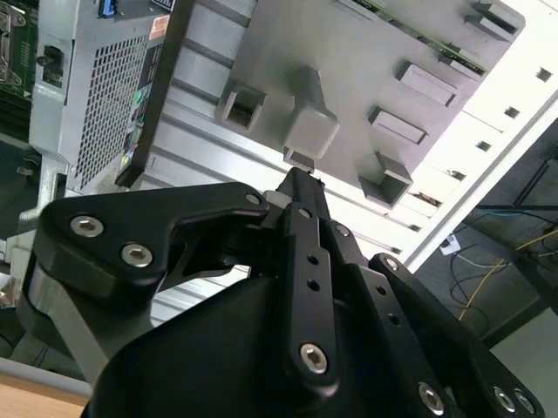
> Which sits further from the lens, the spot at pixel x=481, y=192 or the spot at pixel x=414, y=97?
spot at pixel x=481, y=192
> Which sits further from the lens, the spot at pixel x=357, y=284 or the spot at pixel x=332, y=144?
spot at pixel x=332, y=144
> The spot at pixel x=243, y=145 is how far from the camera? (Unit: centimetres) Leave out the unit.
37.4
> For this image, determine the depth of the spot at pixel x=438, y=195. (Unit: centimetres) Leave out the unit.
39.6
